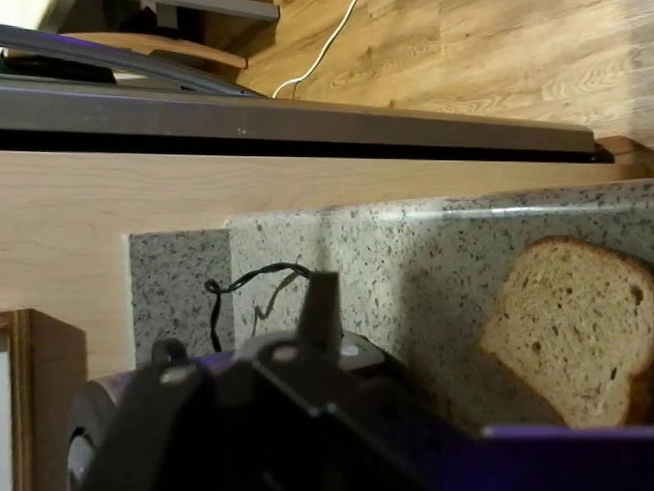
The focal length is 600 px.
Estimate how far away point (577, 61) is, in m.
1.279
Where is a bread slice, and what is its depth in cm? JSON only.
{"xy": [575, 326], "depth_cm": 27.6}
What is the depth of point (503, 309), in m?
0.311
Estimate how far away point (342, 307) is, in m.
0.454
